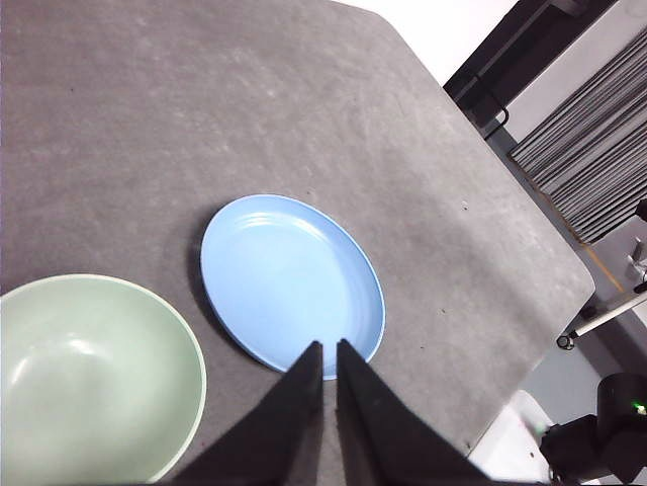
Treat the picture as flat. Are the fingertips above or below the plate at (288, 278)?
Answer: below
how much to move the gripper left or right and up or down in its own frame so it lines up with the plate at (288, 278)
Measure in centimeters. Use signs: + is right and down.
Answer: [-4.3, 12.2]
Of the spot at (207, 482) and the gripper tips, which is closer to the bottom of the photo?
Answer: the spot at (207, 482)
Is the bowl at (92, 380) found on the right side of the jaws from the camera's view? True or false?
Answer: false
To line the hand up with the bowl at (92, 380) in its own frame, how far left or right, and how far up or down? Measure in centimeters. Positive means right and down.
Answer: [-16.1, 12.3]
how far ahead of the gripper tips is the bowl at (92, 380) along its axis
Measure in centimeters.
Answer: 15.3
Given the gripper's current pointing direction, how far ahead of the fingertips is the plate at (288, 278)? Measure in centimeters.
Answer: 31.1
